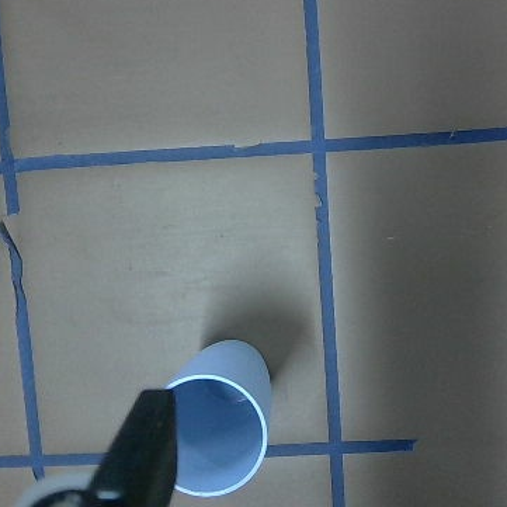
1. Wrist camera view: which way, up or down, to aim the gripper at the pale-blue plastic cup? Answer in JSON.
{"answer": "down"}
2. Estimate how far the pale-blue plastic cup sits to the left or right of the gripper tips. Report lengths in millimeters. Answer in JSON. Positive means right.
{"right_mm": -83}
3. Project the fingertip-to-pale-blue plastic cup vector onto the approach axis: how long is it? Report lengths in millimeters. Answer in JSON.
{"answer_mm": 329}
